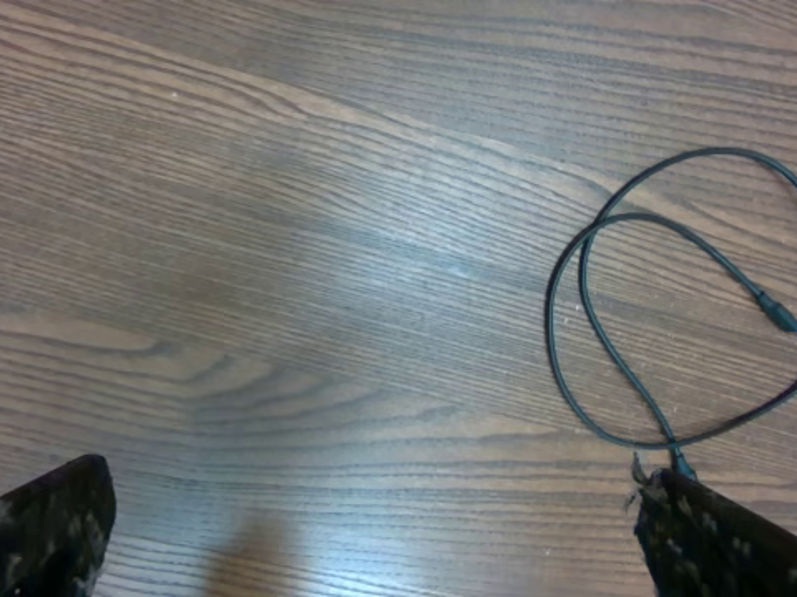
For alignment with the small plug at pixel (779, 315), is a rightward move of the end effector required?
yes
Advance the TCP 300 mm along its approach direction: would it remain short of the small plug at pixel (779, 315)?
no
